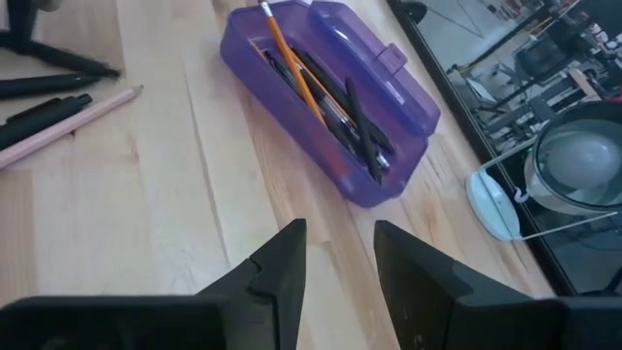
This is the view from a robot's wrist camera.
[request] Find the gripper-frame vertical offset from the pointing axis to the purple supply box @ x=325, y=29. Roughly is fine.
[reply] Up by 0.09 m
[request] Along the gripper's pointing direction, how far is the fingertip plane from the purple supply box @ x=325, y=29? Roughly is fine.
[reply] 0.30 m
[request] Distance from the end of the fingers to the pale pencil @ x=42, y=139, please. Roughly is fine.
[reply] 0.18 m
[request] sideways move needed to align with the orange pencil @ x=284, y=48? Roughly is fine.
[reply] Left by 0.04 m
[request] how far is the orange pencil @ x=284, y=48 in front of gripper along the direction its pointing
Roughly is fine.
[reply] 0.22 m
